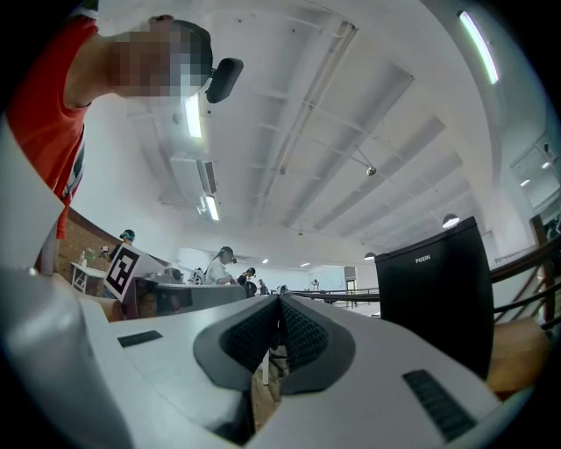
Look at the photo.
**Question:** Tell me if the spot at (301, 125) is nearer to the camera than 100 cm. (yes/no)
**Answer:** No

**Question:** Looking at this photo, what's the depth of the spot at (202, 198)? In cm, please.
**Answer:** It's 292.3 cm away.

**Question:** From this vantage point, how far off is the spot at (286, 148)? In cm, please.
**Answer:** It's roughly 232.8 cm from the lens.

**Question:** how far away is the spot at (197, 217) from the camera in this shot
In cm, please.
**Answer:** Somewhere near 478.4 cm.

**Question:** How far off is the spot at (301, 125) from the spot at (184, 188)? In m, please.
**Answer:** Close to 2.797 m.

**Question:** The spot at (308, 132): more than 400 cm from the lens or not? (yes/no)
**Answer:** No

